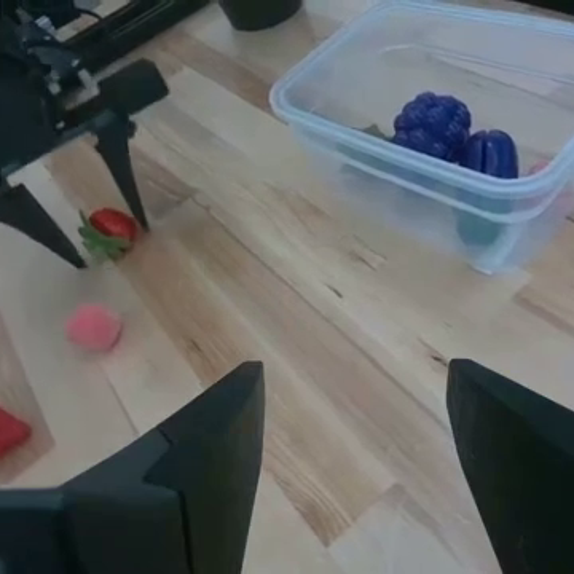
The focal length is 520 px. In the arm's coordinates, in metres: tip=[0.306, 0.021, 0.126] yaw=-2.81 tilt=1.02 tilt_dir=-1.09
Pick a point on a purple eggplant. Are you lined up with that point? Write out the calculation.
Purple eggplant: at (488, 150)
Going straight down, the gripper lands at: (415, 531)
Gap right in the picture: about 0.067 m
Gap up in the picture: about 0.189 m
Picture right, in the arm's axes = (cos(yaw), sin(yaw)) = (cos(-2.81), sin(-2.81)) = (-0.946, -0.326)
Picture up, in the arm's axes = (-sin(yaw), cos(yaw)) = (0.326, -0.946)
Move = gap right * picture right + gap up * picture up = 0.067 * (-0.946, -0.326) + 0.189 * (0.326, -0.946) = (-0.002, -0.201) m
Goal = tip + move = (0.306, 0.021) + (-0.002, -0.201) = (0.304, -0.180) m
Length of the move = sqrt((-0.002)^2 + (-0.201)^2) = 0.201 m
Lined up (within 0.02 m)? 0.201 >= 0.02, so no
